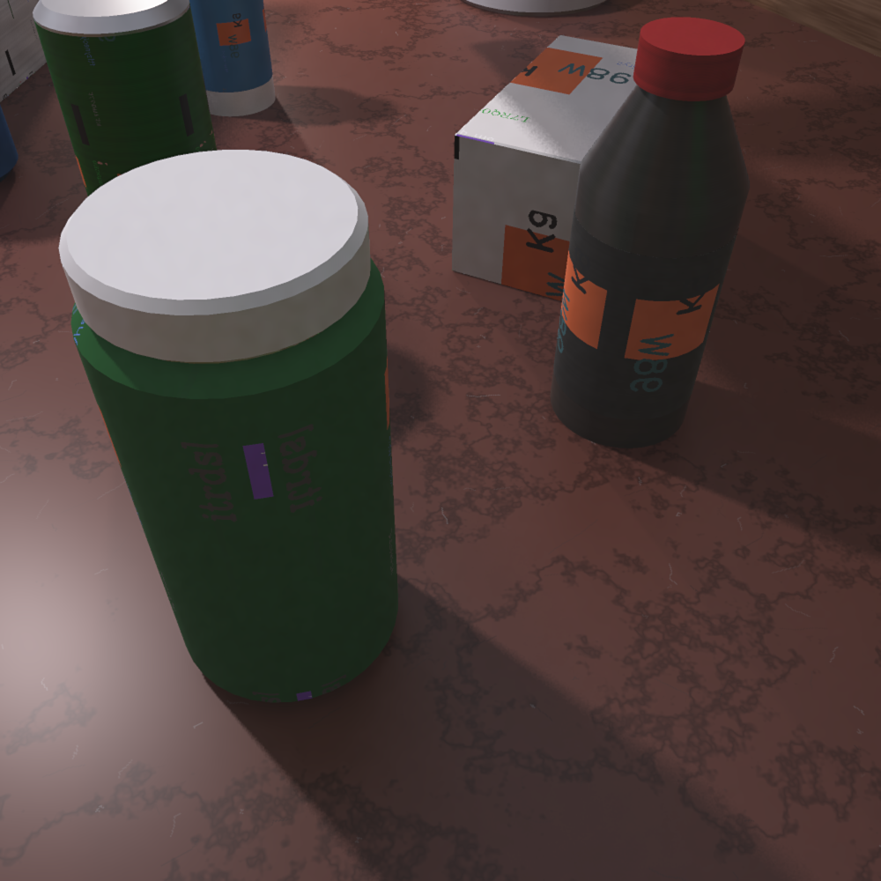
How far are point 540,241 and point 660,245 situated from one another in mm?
120

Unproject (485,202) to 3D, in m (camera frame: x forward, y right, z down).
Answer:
(0.386, 0.020, -0.106)

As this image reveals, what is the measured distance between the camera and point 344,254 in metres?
0.17

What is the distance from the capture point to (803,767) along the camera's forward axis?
0.805 ft

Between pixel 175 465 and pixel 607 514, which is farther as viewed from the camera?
pixel 607 514

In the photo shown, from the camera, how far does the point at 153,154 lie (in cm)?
31.9

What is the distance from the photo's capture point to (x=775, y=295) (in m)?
0.41

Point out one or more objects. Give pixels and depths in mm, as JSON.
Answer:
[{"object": "jar", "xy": [247, 407], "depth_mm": 171}, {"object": "box", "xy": [533, 164], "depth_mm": 363}]

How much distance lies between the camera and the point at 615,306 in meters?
0.29

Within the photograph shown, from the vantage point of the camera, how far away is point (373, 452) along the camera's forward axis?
0.21 metres

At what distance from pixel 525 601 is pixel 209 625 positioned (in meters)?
0.10

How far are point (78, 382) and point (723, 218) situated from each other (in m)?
0.26

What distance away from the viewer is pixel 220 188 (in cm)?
18.6

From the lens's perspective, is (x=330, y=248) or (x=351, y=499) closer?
(x=330, y=248)

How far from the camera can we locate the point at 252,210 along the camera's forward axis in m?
0.18

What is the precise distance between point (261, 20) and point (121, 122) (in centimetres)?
24.8

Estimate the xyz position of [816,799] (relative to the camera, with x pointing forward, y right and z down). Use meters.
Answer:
(0.239, 0.103, 0.099)

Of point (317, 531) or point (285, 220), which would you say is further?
point (317, 531)
